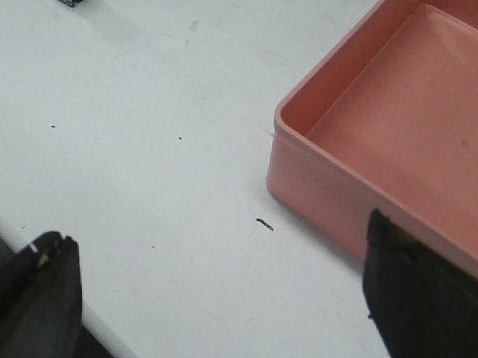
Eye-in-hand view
1. Is the gripper currently to the right of the pink bin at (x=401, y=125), so that it must move left?
no
2. How far forward along the approach axis does the pink bin sit relative to the gripper's fingertips, in millimeters? Just the number.
301
